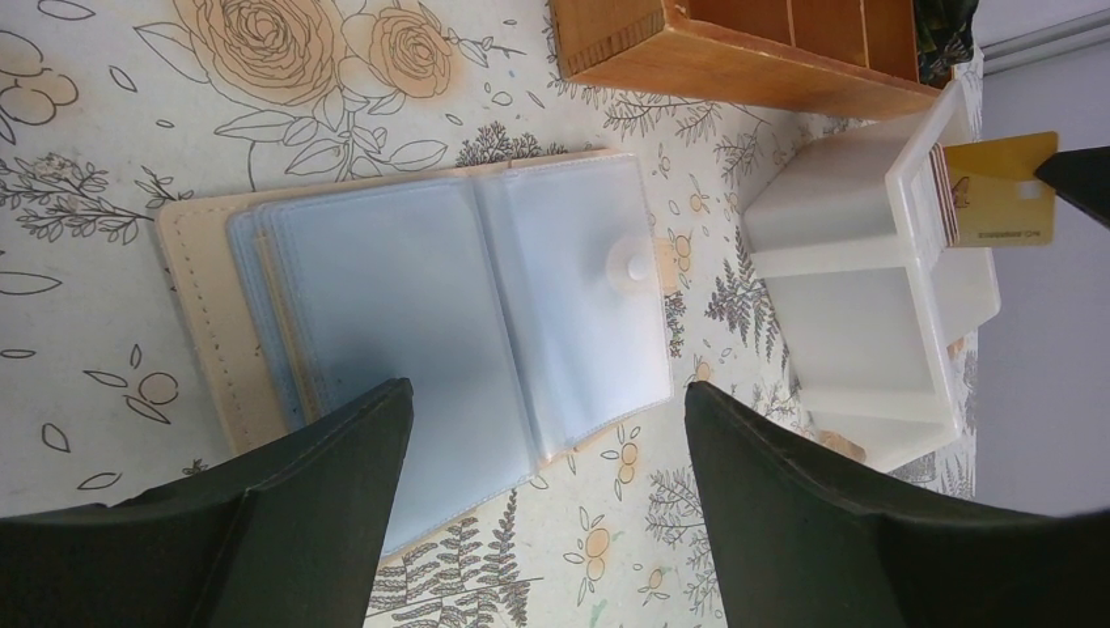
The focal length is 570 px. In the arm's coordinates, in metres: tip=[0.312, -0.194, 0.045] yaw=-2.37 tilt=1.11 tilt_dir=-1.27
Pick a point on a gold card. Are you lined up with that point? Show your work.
Gold card: pixel (1004, 199)
Spot straight below the gripper: (490, 386)
Gap right in the picture ≈ 0.247 m
Gap up in the picture ≈ 0.085 m
Picture right, in the arm's axes = (cos(yaw), sin(yaw)) = (cos(-2.37), sin(-2.37)) = (-0.717, -0.697)
Picture up, in the arm's axes = (-sin(yaw), cos(yaw)) = (0.697, -0.717)
Move = gap right × picture right + gap up × picture up = 0.247 × (-0.717, -0.697) + 0.085 × (0.697, -0.717) = (-0.118, -0.233) m
Goal = tip + move = (0.312, -0.194) + (-0.118, -0.233) = (0.194, -0.427) m
Length of the move = √((-0.118)² + (-0.233)²) = 0.261 m
Lined up (within 0.02 m)? 0.261 ≥ 0.02, so no
